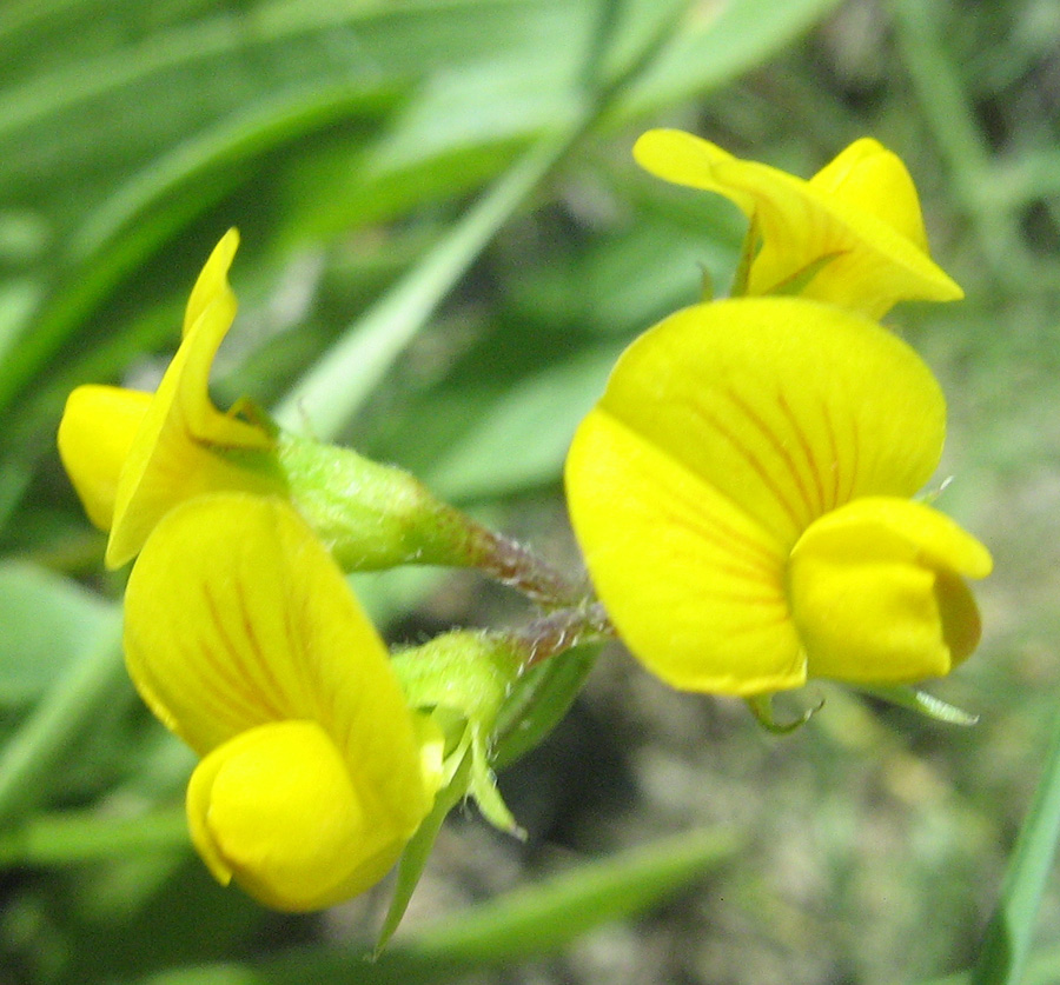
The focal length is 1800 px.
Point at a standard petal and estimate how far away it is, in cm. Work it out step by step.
Position in the image: (781, 407)
Endpoints: (611, 375), (943, 436)
Size in pixels = sqrt((943 - 611)^2 + (436 - 375)^2) = 338 px
True size: about 1.0 cm
Depth = focal length * true size / size in pixels = 1800 * 1.0 / 338 = 5.3 cm
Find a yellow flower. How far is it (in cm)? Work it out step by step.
Position in the image: (772, 503)
Endpoints: (634, 344), (923, 676)
Size in pixels = sqrt((923 - 634)^2 + (676 - 344)^2) = 440 px
True size: about 1.3 cm
Depth = focal length * true size / size in pixels = 1800 * 1.3 / 440 = 5.3 cm
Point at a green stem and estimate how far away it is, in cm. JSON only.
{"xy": [563, 632], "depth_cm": 6.2}
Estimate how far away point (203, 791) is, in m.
0.056
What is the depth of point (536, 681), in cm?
6.4
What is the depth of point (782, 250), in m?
0.063
